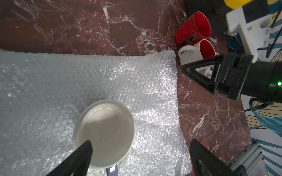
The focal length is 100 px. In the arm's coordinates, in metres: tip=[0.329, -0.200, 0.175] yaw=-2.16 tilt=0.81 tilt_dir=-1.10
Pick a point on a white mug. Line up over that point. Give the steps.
White mug: pixel (192, 54)
Spot straight below the gripper: (110, 124)
Offset right in the picture ~ 0.231 m
Offset up in the picture ~ 0.193 m
Picture right, in the arm's axes = (cos(yaw), sin(yaw)) = (cos(-2.16), sin(-2.16)) = (-0.556, -0.831)
Picture up, in the arm's axes = (-sin(yaw), cos(yaw)) = (0.831, -0.556)
Move = offset right * picture right + offset up * picture up = 0.231 * (-0.556, -0.831) + 0.193 * (0.831, -0.556) = (0.032, -0.299) m
New position = tip + move = (0.329, -0.200) + (0.032, -0.299) = (0.361, -0.499) m
Length of the move = sqrt(0.032**2 + (-0.299)**2) = 0.301 m
Lined up before the move (within 0.02 m)? 0.301 >= 0.02, so no
